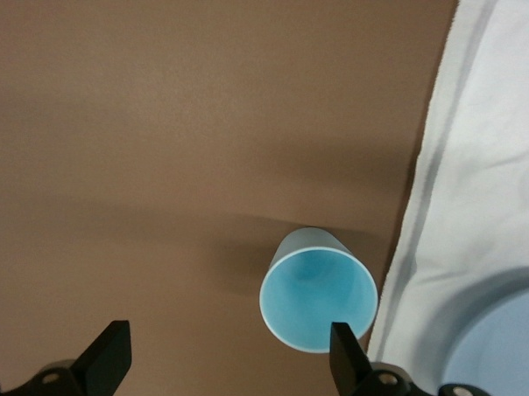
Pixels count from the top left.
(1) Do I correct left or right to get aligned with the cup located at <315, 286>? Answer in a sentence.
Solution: Relative to the gripper, the cup located at <315, 286> is on the right.
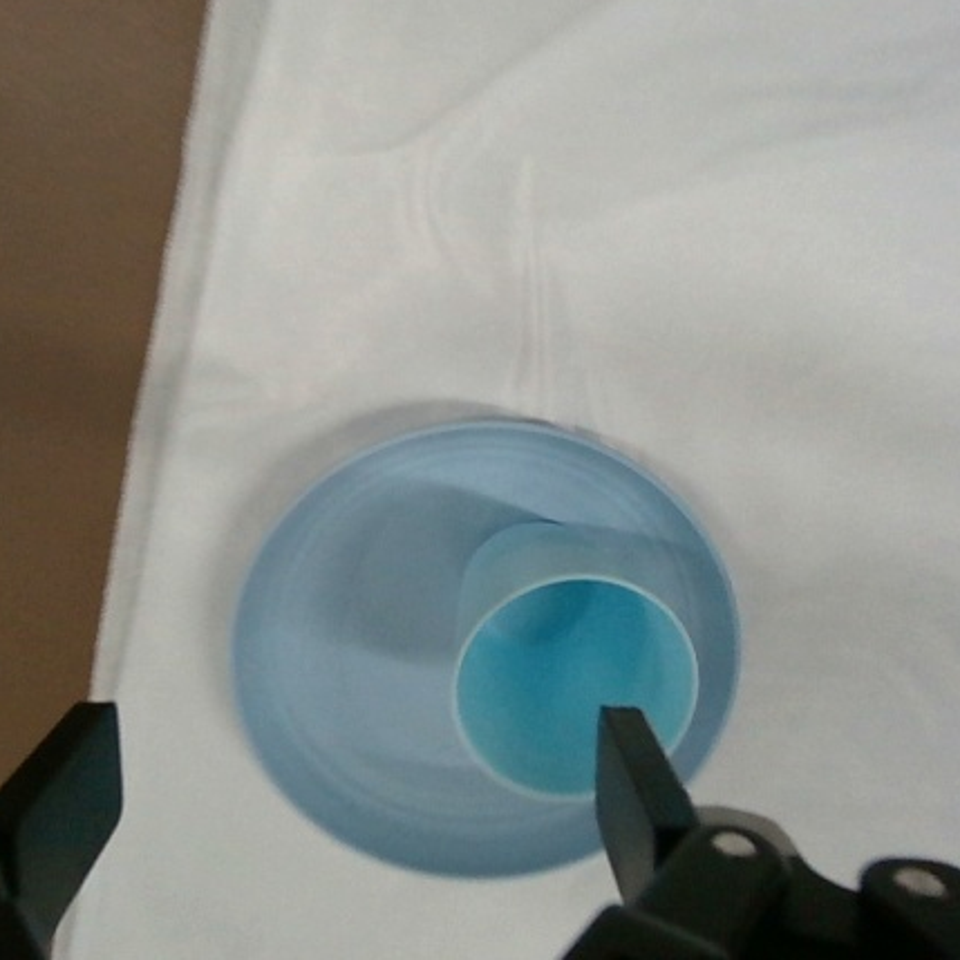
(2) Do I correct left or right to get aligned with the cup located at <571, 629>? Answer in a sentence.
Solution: Relative to the gripper, the cup located at <571, 629> is on the right.
